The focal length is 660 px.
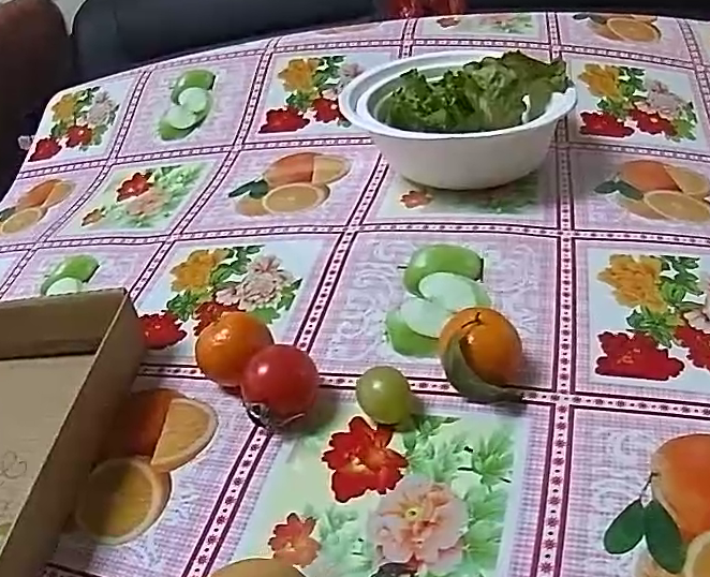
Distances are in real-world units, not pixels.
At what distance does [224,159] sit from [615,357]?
1.121ft

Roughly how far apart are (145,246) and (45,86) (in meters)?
1.538

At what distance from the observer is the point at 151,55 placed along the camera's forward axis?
1573 mm

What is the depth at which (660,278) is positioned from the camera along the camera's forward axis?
1.027 ft

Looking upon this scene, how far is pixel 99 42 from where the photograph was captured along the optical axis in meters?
1.575

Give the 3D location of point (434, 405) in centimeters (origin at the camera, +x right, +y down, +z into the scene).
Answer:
(3.3, 4.7, 26.8)

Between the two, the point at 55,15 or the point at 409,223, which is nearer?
the point at 409,223

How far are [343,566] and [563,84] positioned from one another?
0.321m

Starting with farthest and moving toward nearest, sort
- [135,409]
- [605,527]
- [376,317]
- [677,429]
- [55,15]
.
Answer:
[55,15]
[376,317]
[135,409]
[677,429]
[605,527]

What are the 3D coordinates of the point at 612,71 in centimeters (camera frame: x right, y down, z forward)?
(20.9, -18.4, 48.8)

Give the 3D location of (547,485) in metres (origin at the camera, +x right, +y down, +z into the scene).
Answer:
(0.072, 0.068, 0.227)

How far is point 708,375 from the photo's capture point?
25.8cm

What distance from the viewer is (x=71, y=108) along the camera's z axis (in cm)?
60.5

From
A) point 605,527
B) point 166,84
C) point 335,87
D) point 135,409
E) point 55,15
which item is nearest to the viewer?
point 605,527

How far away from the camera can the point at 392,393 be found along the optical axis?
10.19 inches

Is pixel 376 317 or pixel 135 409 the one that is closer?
pixel 135 409

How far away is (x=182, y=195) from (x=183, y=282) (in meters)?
0.119

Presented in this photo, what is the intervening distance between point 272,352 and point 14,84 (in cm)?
166.6

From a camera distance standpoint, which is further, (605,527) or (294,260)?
(294,260)

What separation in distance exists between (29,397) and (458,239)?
0.246 metres

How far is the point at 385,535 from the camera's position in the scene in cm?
22.0

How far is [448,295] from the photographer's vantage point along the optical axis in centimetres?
32.7

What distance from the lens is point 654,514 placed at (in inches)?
8.18
